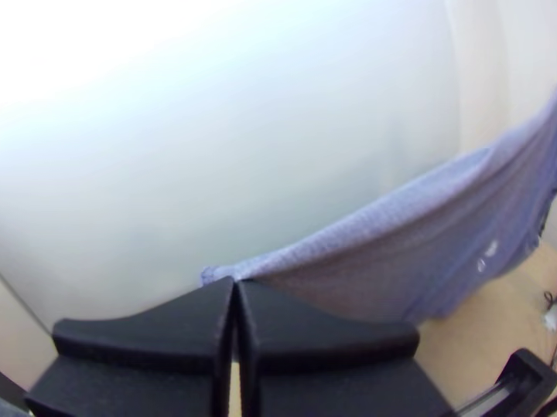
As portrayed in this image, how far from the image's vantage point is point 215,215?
675 millimetres

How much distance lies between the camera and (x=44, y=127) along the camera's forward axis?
0.407 metres

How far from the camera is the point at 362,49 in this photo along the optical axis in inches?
25.57

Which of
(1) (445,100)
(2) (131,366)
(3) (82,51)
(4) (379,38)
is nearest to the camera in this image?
(2) (131,366)

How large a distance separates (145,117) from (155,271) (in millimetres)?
413

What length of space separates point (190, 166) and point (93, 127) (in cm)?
25.2

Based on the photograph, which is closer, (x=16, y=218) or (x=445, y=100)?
(x=16, y=218)

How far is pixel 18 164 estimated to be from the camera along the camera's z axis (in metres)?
0.401

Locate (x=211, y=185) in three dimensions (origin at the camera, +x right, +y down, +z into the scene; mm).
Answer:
(-163, -57, 639)

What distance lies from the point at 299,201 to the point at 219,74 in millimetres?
408

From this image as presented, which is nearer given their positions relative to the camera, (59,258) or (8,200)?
(8,200)

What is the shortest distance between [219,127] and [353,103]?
39.4cm

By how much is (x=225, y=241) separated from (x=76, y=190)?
418mm

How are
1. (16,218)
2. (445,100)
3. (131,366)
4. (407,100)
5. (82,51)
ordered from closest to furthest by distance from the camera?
(131,366)
(82,51)
(16,218)
(407,100)
(445,100)

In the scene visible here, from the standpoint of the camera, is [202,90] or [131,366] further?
[202,90]

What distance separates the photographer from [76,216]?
0.518m

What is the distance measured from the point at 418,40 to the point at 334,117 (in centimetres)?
50.0

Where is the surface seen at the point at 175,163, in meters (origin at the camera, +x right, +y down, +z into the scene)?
(-0.237, -0.107, 0.580)

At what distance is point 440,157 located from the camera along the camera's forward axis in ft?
3.235

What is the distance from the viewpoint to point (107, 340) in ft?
0.111

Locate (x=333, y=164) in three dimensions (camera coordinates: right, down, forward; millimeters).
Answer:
(164, -129, 763)

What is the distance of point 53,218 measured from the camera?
0.491 meters

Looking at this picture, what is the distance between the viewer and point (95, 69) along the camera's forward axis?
0.416 metres
